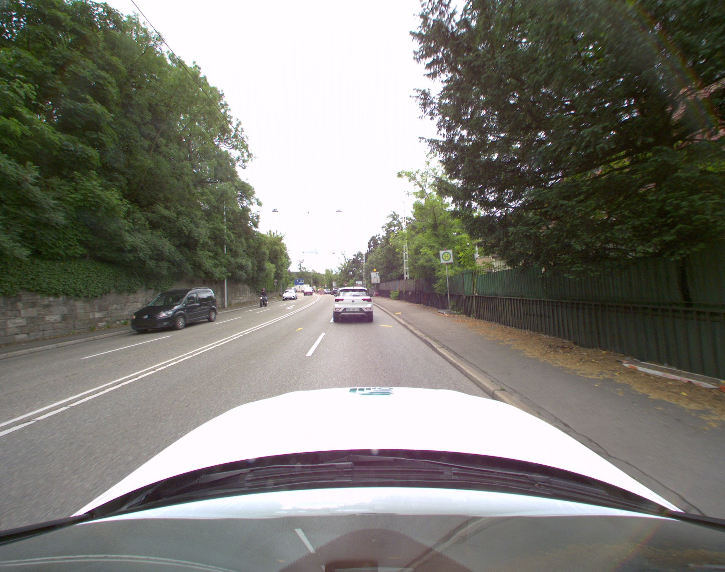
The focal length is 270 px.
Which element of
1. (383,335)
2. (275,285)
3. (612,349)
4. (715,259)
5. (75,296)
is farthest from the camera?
(275,285)

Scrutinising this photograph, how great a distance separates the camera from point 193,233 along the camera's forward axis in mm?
16694

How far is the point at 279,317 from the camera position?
14954 millimetres

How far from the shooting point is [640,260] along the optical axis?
14.2ft

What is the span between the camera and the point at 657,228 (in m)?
3.56

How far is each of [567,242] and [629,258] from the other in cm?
116

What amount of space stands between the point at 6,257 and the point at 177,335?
202 inches

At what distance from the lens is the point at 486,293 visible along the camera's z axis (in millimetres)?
9712

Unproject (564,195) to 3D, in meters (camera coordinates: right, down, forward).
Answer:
(2.99, -1.33, 4.11)

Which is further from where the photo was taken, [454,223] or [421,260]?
[421,260]

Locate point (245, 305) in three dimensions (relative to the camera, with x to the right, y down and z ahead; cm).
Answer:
(-1202, 206, 2671)

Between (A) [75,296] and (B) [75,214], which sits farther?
(A) [75,296]

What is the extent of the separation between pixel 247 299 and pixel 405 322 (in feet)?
79.0

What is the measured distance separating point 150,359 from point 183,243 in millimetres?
12867

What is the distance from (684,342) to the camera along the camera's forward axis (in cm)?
383

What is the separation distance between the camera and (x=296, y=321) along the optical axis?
40.5ft

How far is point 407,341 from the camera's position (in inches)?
302

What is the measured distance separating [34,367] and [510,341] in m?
10.9

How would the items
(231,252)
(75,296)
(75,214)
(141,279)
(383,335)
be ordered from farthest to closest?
(231,252), (141,279), (75,296), (75,214), (383,335)

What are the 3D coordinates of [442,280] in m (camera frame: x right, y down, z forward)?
(3.86, -0.19, 14.06)

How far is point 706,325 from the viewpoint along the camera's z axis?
3.56m

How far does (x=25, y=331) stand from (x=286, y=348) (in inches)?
396

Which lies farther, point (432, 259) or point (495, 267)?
point (432, 259)
